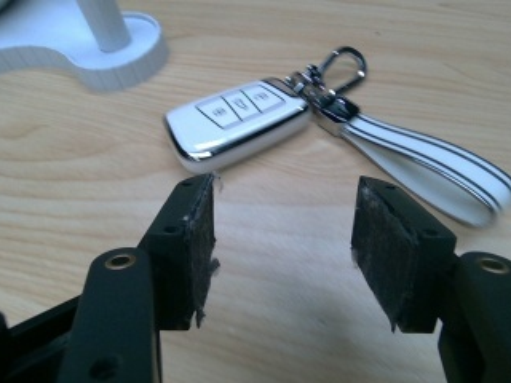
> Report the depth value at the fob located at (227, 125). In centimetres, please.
It's about 16.0 cm away.
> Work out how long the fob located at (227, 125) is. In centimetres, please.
6.5 cm, roughly.
